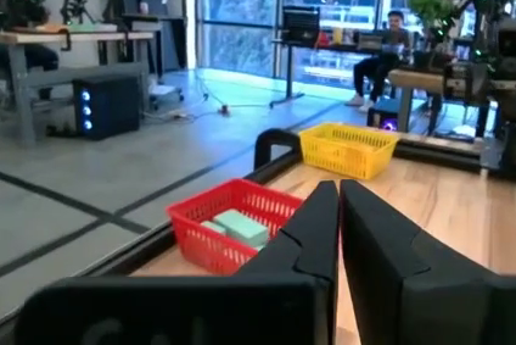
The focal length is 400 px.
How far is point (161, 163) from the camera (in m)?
2.776
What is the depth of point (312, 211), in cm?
8.4
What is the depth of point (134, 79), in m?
3.352
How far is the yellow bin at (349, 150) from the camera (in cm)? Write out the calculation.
Real span: about 15.9 cm
Edges: (300, 141), (390, 159)
Apparent span = sqrt((390 - 300)^2 + (159 - 141)^2) = 92 px
Depth = focal length * real span / apparent span = 400 * 15.9 / 92 = 69.1 cm
